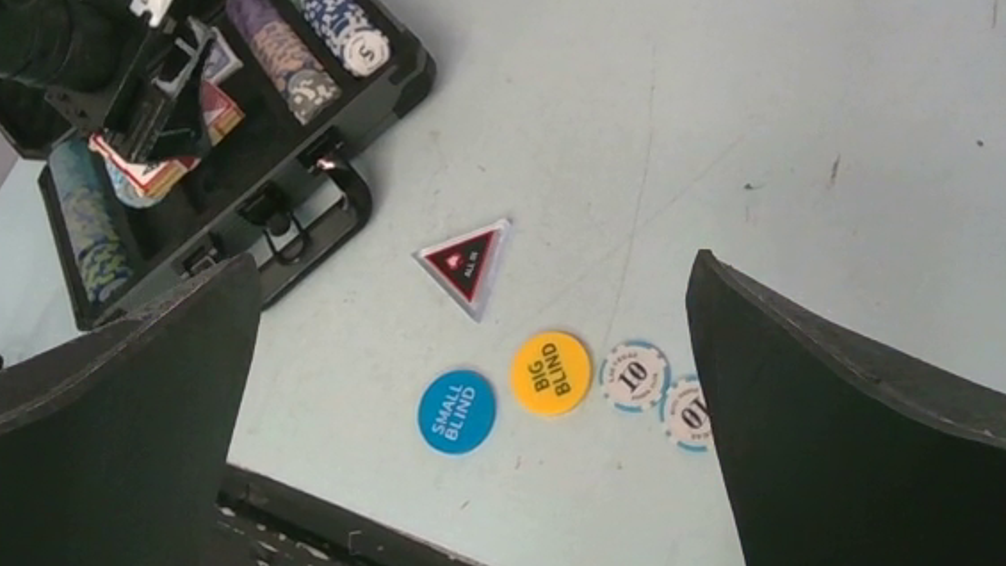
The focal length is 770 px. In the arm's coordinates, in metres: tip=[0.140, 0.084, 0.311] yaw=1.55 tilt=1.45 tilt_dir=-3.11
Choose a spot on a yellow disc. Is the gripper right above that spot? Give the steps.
Yellow disc: at (552, 363)
Where the gripper would land: (715, 506)
Offset right in the picture ≈ -0.081 m
Offset up in the picture ≈ 0.085 m
Picture right, in the arm's axes = (cos(yaw), sin(yaw)) = (cos(1.55), sin(1.55)) = (0.021, 1.000)
Picture up, in the arm's axes = (-sin(yaw), cos(yaw)) = (-1.000, 0.021)
Move = offset right × picture right + offset up × picture up = -0.081 × (0.021, 1.000) + 0.085 × (-1.000, 0.021) = (-0.087, -0.079) m
Goal = tip + move = (0.140, 0.084) + (-0.087, -0.079) = (0.053, 0.005) m
Length of the move = √((-0.087)² + (-0.079)²) = 0.118 m
Lined up (within 0.02 m)? 0.118 ≥ 0.02, so no
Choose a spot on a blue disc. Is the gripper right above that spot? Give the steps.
Blue disc: at (458, 406)
Where the gripper would land: (715, 506)
Offset right in the picture ≈ -0.142 m
Offset up in the picture ≈ 0.067 m
Picture right, in the arm's axes = (cos(yaw), sin(yaw)) = (cos(1.55), sin(1.55)) = (0.021, 1.000)
Picture up, in the arm's axes = (-sin(yaw), cos(yaw)) = (-1.000, 0.021)
Move = offset right × picture right + offset up × picture up = -0.142 × (0.021, 1.000) + 0.067 × (-1.000, 0.021) = (-0.070, -0.141) m
Goal = tip + move = (0.140, 0.084) + (-0.070, -0.141) = (0.070, -0.057) m
Length of the move = √((-0.070)² + (-0.141)²) = 0.157 m
Lined up (within 0.02 m)? 0.157 ≥ 0.02, so no
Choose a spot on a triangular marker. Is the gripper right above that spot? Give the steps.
Triangular marker: at (458, 260)
Where the gripper would land: (715, 506)
Offset right in the picture ≈ -0.143 m
Offset up in the picture ≈ 0.166 m
Picture right, in the arm's axes = (cos(yaw), sin(yaw)) = (cos(1.55), sin(1.55)) = (0.021, 1.000)
Picture up, in the arm's axes = (-sin(yaw), cos(yaw)) = (-1.000, 0.021)
Move = offset right × picture right + offset up × picture up = -0.143 × (0.021, 1.000) + 0.166 × (-1.000, 0.021) = (-0.169, -0.140) m
Goal = tip + move = (0.140, 0.084) + (-0.169, -0.140) = (-0.029, -0.056) m
Length of the move = √((-0.169)² + (-0.140)²) = 0.219 m
Lined up (within 0.02 m)? 0.219 ≥ 0.02, so no
